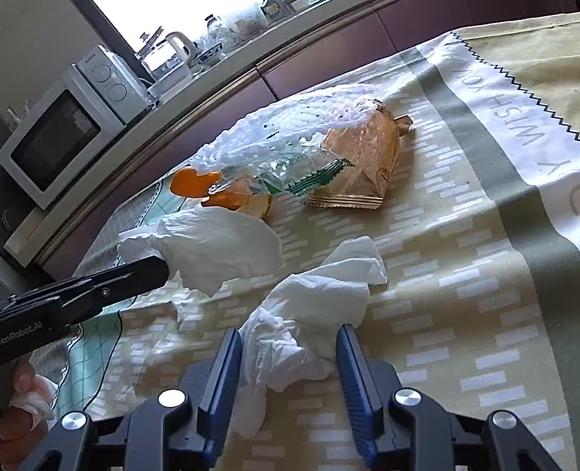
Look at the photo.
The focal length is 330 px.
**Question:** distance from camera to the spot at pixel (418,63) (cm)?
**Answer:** ~29.7cm

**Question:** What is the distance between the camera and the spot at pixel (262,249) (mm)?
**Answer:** ~179mm

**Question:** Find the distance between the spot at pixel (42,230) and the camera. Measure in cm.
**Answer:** ~64.3cm

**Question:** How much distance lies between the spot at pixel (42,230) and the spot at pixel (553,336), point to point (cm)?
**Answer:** ~89.2cm

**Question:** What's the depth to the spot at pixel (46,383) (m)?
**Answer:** ~0.140m

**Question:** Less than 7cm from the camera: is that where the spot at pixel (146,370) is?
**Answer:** no

